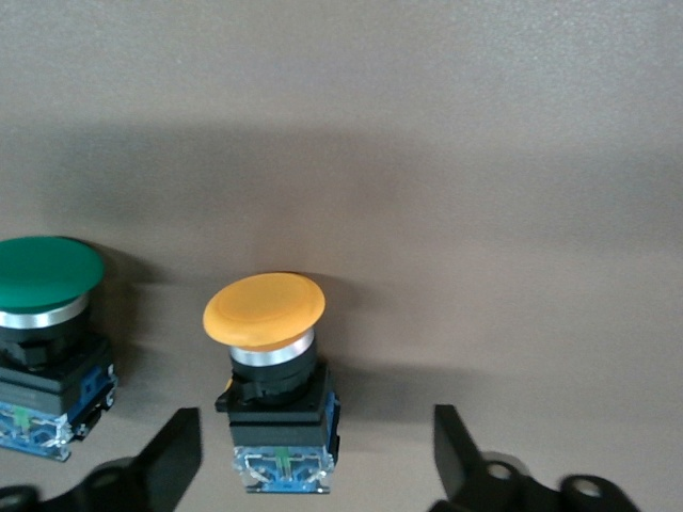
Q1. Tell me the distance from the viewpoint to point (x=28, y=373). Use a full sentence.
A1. Relative to the camera, point (x=28, y=373) sits at a depth of 13.9cm.

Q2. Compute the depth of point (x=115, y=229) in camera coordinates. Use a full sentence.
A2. The z-distance from the camera to point (x=115, y=229) is 14.8cm.

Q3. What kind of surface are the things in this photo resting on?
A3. A plain, greyish-beige surface

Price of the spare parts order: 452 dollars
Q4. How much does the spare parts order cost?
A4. 452 dollars

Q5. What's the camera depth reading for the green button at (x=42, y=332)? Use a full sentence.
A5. The green button at (x=42, y=332) sits 13.5cm from the camera.

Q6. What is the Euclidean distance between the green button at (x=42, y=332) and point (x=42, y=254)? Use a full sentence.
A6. Point (x=42, y=254) lies at a distance from the green button at (x=42, y=332) of about 2.6cm.

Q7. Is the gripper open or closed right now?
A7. The gripper is open, with a wide gap between its two black fingers.

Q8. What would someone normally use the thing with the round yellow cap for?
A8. It is a push button, normally pressed to control a machine or an electrical circuit.

